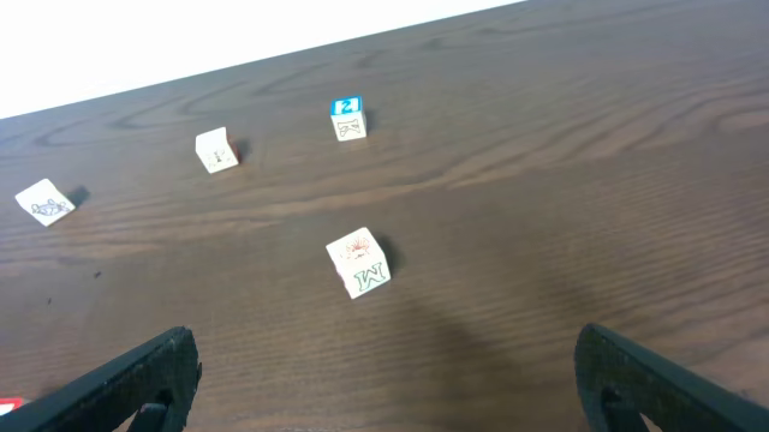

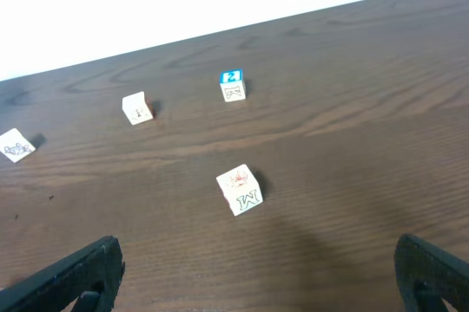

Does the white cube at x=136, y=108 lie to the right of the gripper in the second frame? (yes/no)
No.
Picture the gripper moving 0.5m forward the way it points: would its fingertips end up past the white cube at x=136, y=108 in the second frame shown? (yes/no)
Yes.
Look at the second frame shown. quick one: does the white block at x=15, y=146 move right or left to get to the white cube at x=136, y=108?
right
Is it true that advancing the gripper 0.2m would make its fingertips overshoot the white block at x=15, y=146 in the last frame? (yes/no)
No.
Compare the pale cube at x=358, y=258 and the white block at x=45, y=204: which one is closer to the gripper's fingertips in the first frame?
pale cube
